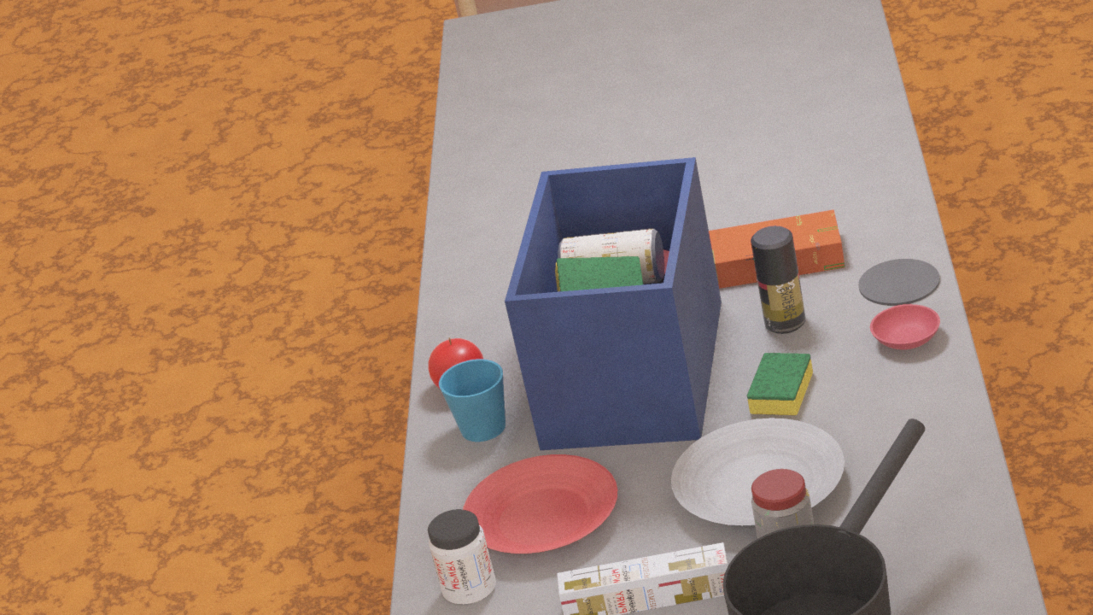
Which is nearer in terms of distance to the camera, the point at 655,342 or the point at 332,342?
the point at 655,342

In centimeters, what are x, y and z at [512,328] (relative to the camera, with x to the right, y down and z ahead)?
(-4.0, 2.5, 279.1)

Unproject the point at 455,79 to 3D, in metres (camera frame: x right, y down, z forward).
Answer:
(-0.146, -0.365, 3.782)

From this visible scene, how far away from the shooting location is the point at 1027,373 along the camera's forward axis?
4.014 metres

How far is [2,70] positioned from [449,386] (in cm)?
327.8

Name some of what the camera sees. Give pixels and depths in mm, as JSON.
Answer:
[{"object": "coaster", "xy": [898, 282], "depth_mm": 3041}, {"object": "bowl", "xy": [905, 326], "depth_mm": 2953}]

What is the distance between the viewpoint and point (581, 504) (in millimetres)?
2774

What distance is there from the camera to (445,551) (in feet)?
8.606

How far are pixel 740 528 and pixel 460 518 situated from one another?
1.052ft

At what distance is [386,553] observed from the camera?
12.907 feet

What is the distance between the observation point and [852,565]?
251.7 cm

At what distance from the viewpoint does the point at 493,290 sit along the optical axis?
3.220 metres

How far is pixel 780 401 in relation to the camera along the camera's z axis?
284.1cm

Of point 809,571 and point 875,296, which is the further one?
point 875,296

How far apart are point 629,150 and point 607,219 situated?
46.5 cm

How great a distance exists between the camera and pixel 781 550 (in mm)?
2529

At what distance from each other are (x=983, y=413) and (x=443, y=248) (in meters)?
0.891

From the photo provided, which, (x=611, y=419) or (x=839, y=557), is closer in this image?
(x=839, y=557)
